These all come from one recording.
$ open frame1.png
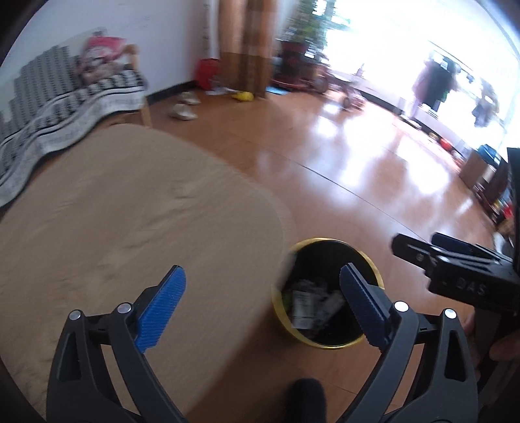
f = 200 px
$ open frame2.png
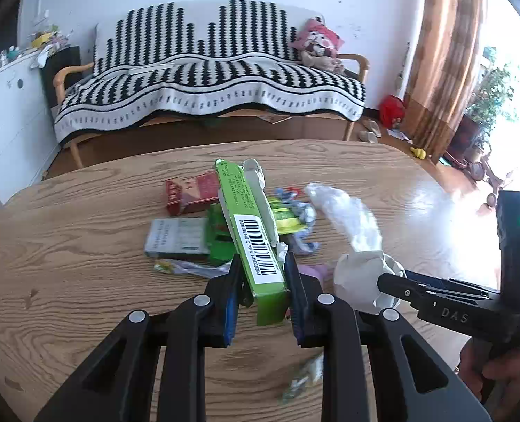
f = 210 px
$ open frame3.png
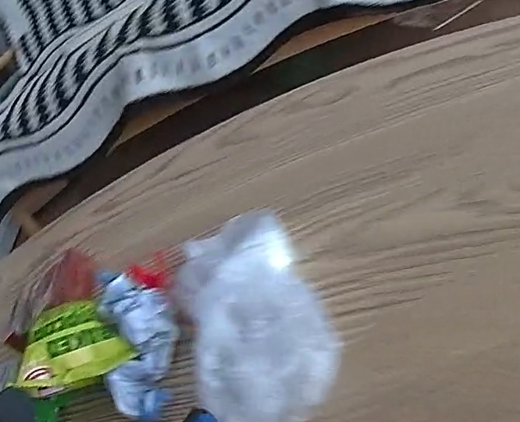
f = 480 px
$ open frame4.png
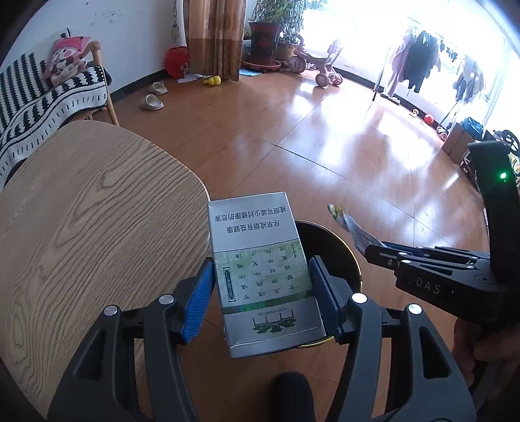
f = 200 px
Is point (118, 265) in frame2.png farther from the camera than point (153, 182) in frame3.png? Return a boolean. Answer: false
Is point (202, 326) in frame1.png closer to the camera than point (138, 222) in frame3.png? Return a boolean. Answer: true
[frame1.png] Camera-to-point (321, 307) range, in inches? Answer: 19.6
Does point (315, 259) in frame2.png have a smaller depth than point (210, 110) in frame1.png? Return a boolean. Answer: true
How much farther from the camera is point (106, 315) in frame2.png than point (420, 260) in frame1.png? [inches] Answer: 2.4
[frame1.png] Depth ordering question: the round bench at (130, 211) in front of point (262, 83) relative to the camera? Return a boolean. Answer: true
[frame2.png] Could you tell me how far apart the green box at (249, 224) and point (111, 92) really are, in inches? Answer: 39.4
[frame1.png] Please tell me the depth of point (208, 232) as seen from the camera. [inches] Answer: 7.9
